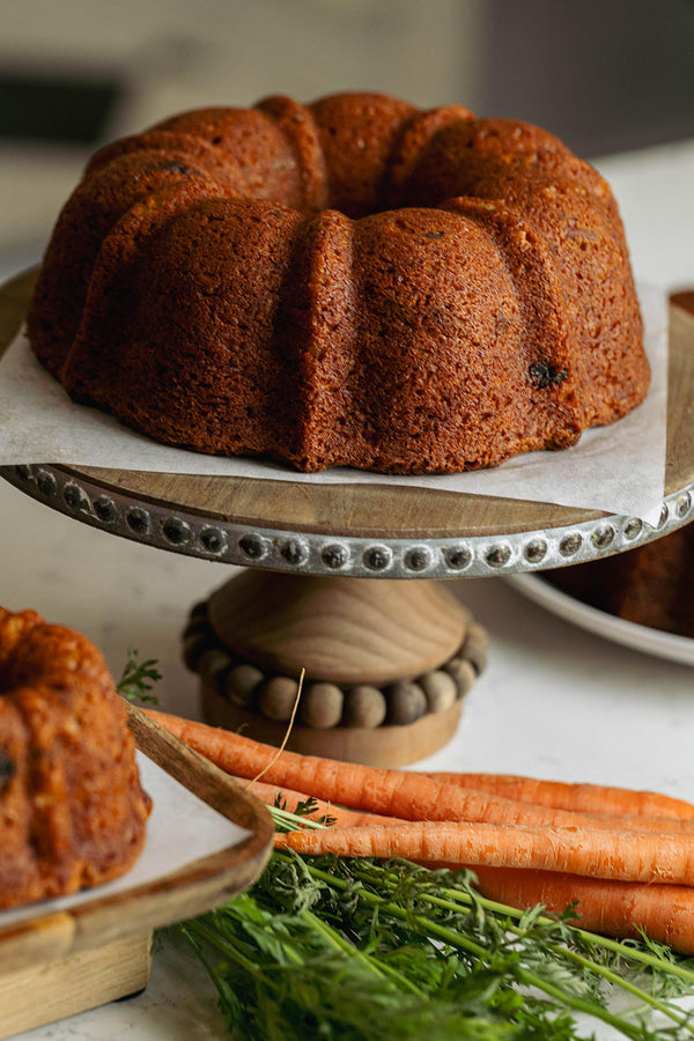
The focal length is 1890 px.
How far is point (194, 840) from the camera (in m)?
0.611
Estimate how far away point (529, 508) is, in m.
0.695
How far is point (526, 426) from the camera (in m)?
0.740
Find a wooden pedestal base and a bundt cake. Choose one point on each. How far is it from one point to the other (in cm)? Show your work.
Wooden pedestal base: pixel (339, 662), depth: about 78.3 cm
Bundt cake: pixel (342, 288), depth: about 71.7 cm
Gap in the image plane: about 14.7 cm
Depth gap = 78.3 - 71.7 = 6.6 cm
Distance = sqrt(gap in the image plane^2 + depth gap^2) = sqrt(14.7^2 + 6.6^2) = 16.1 cm
